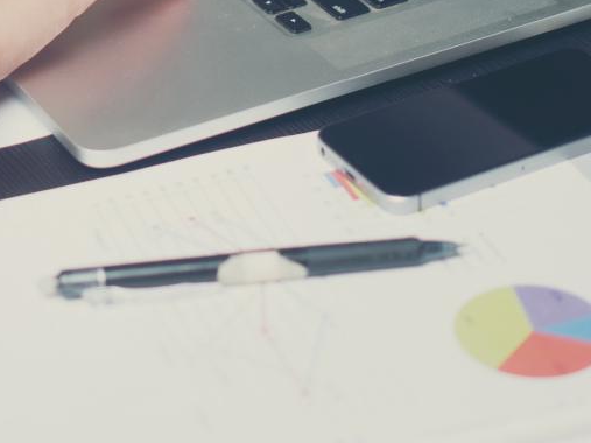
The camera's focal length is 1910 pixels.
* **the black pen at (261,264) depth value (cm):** 66
